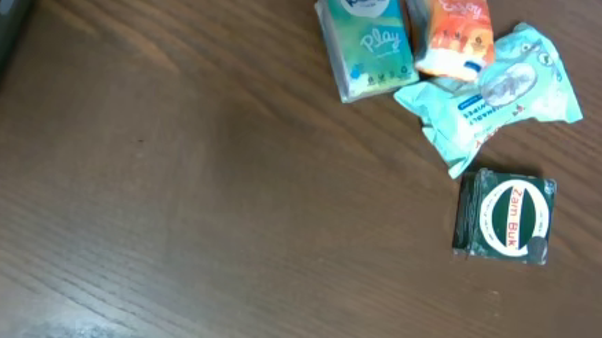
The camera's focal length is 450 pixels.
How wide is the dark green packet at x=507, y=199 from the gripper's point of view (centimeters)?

6.6 cm

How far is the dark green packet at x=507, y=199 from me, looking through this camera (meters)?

0.322 m

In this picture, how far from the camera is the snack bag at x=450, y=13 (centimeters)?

28.9 cm

